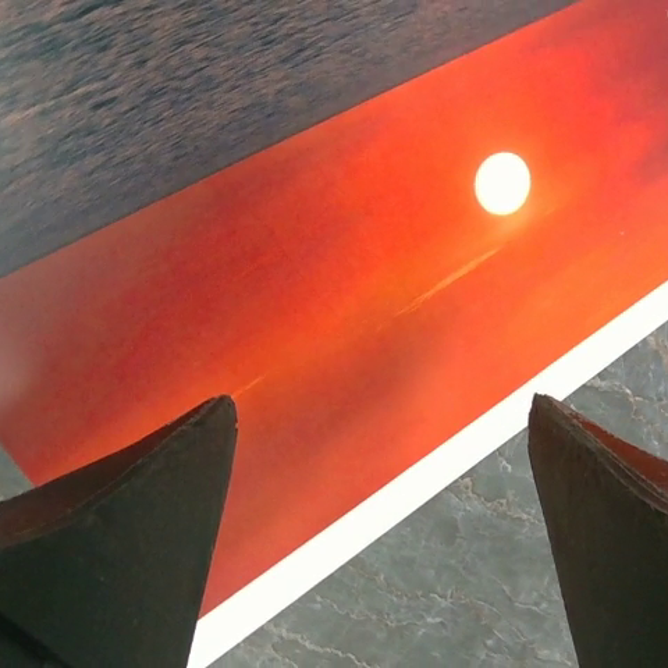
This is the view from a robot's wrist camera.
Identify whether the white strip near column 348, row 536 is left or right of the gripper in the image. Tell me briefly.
Left, as far as I can tell.
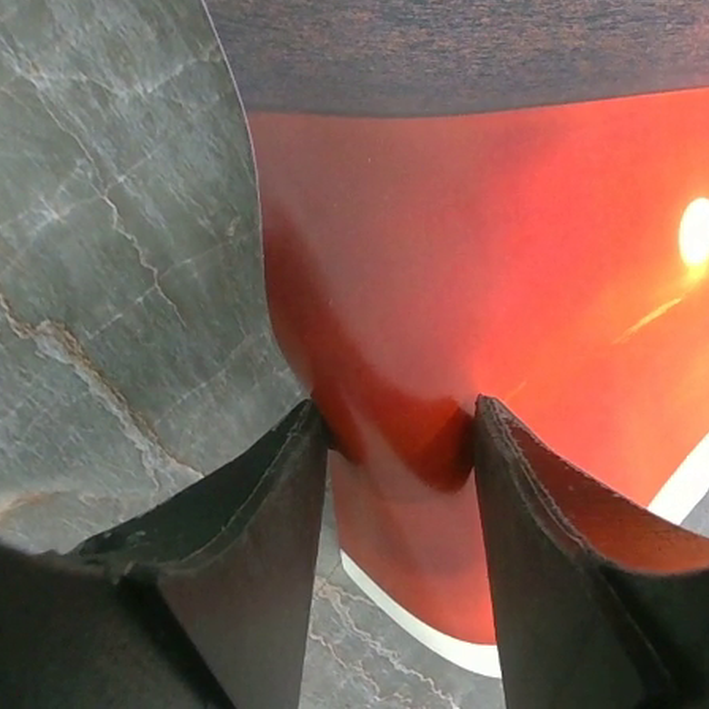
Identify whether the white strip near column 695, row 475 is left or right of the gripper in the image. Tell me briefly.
Right, as far as I can tell.
